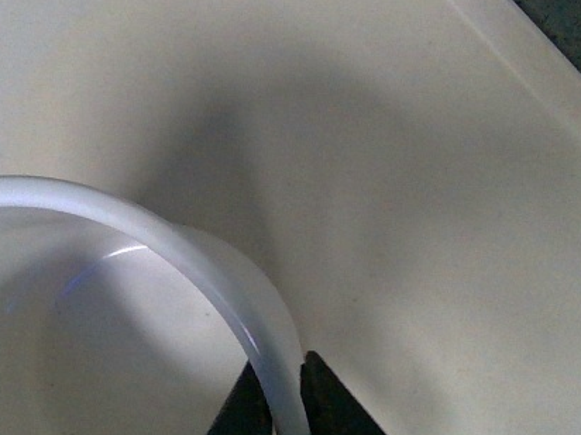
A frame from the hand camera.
Q1. From the camera, how far is the surface at (566, 26)? [centimeters] Digits only.
A1. 18.6

Q2. From the camera, how far is the surface at (303, 41)? [centimeters] Digits only.
A2. 18.3

Q3. From the camera, how far is the surface at (492, 144)? [centimeters] Digits only.
A3. 18.0

